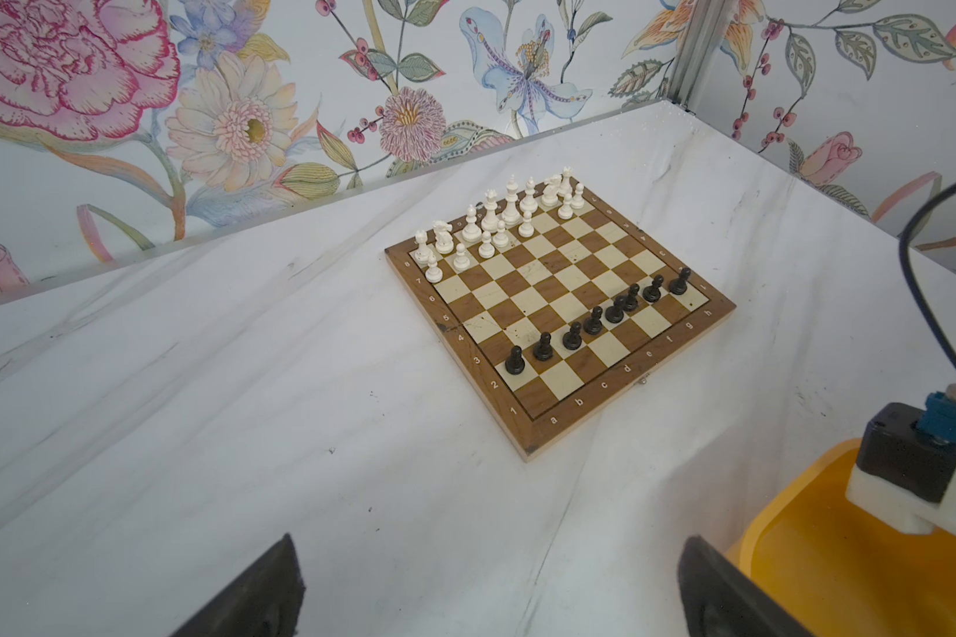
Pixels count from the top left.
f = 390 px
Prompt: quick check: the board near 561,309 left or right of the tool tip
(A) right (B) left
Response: A

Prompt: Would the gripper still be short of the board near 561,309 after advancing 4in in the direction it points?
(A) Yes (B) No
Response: A

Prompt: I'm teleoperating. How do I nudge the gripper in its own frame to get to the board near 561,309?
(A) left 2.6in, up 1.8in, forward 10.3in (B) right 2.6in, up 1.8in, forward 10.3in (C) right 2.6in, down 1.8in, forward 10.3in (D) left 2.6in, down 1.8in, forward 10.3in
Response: C

